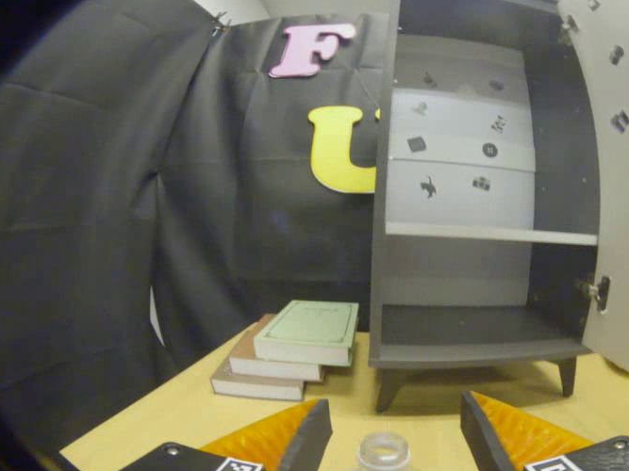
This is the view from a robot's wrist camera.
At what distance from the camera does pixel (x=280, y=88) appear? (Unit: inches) 37.5 inches
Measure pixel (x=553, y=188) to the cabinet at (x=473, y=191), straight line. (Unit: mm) 194 millimetres
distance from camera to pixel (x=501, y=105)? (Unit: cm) 61.1 centimetres
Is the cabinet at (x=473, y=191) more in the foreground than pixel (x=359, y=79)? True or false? true
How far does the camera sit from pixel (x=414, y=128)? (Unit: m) 0.669 metres
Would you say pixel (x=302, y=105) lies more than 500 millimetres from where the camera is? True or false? true
